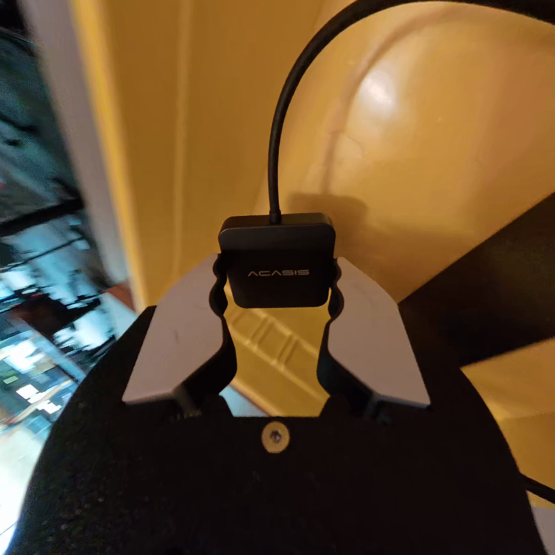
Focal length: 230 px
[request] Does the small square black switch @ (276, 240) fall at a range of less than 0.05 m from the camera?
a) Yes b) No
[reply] b
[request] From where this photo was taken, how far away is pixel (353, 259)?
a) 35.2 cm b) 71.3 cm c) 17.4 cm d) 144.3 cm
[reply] c
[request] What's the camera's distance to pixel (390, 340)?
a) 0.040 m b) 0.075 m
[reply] b
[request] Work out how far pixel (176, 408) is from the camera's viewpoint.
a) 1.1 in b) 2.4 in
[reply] b
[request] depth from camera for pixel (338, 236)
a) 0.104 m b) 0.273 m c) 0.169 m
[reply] c
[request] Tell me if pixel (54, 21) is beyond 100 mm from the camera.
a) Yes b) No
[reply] a
